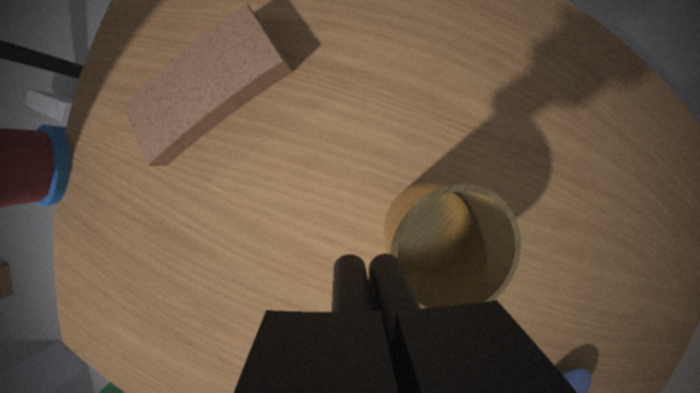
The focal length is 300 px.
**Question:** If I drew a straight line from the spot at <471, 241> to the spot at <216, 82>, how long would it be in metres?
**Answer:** 0.20 m

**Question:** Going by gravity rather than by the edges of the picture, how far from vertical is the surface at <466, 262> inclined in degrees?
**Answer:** 3°

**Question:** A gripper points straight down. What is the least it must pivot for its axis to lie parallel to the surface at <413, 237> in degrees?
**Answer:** 90°

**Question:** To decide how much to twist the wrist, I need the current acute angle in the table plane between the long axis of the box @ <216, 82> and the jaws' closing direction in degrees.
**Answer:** 31°

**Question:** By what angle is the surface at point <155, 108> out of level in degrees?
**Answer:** 0°

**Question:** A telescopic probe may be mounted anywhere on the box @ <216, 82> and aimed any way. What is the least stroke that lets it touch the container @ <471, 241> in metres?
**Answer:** 0.11 m

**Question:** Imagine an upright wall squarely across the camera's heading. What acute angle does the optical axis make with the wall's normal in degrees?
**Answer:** 84°

